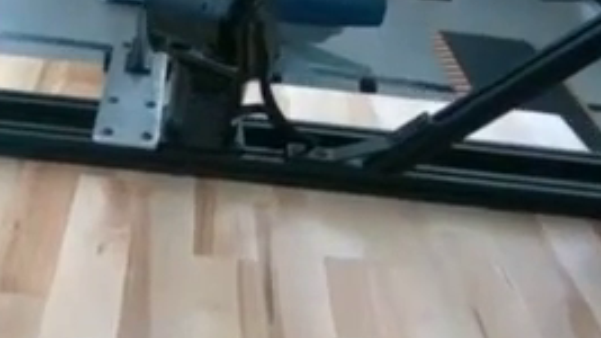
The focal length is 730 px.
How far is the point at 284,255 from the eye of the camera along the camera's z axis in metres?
0.502

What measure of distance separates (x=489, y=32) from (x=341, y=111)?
309.8cm

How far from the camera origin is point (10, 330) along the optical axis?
1.268 ft

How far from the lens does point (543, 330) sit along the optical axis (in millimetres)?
492

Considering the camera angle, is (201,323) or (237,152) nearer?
(201,323)

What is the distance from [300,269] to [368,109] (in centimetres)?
25.7

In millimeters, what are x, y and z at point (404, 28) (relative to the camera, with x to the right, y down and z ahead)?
(439, -626, 3535)

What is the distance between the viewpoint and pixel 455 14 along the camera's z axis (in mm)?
3781

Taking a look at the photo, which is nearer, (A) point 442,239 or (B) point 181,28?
(B) point 181,28

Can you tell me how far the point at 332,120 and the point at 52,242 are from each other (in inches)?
11.74

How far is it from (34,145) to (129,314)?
7.35 inches

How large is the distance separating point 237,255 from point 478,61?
297.7 centimetres

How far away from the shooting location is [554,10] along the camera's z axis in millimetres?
4088

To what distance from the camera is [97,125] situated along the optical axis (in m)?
0.556

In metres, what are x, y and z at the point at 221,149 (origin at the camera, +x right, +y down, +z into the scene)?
(-0.062, -0.014, 0.565)

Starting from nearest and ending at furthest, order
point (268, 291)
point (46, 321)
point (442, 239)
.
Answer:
point (46, 321) < point (268, 291) < point (442, 239)

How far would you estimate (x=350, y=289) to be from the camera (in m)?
0.486

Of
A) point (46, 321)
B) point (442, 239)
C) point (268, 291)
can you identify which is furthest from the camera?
point (442, 239)

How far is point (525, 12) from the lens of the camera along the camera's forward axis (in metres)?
3.978

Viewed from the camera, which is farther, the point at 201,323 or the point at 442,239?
the point at 442,239

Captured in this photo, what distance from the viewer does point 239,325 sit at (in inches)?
17.06

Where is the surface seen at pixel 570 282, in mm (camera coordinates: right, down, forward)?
(182, 80, 543)

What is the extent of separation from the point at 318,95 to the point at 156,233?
0.275 meters
